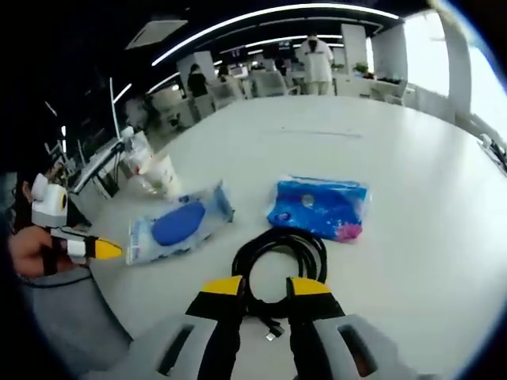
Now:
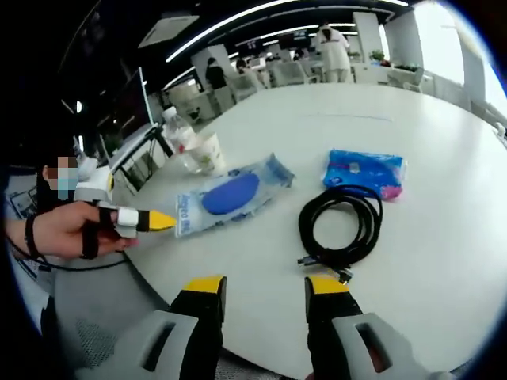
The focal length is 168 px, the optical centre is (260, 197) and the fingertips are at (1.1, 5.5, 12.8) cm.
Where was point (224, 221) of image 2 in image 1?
[167, 255]
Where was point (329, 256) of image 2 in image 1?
[258, 308]
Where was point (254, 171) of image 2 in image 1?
[202, 199]
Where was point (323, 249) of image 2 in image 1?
[255, 300]
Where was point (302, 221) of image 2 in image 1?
[238, 263]
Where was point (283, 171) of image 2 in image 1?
[225, 204]
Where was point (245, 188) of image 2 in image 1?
[190, 218]
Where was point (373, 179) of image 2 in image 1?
[328, 215]
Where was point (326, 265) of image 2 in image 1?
[257, 316]
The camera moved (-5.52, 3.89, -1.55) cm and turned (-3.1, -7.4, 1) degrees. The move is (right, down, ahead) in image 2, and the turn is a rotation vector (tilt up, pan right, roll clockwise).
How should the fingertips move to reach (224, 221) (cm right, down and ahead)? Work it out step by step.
Same point in image 1: (167, 255)
Lens distortion: too large to triangulate
Depth by eye ≈ 25.4 cm
Right of the camera ≈ -5.6 cm
Down from the camera ≈ 3.8 cm
From the fingertips = (right, down, depth) − fingertips = (-5.6, 3.8, 25.4) − (1.1, 5.5, 12.8) = (-6.7, -1.7, 12.6) cm
Between the fingers? no
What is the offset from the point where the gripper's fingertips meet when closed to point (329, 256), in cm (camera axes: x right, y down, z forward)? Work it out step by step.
Same point in image 1: (258, 308)
Lens distortion: too large to triangulate
Depth by eye ≈ 15.9 cm
Right of the camera ≈ 7.2 cm
Down from the camera ≈ 6.2 cm
From the fingertips = (right, down, depth) − fingertips = (7.2, 6.2, 15.9) − (1.1, 5.5, 12.8) = (6.1, 0.7, 3.1) cm
Between the fingers? no
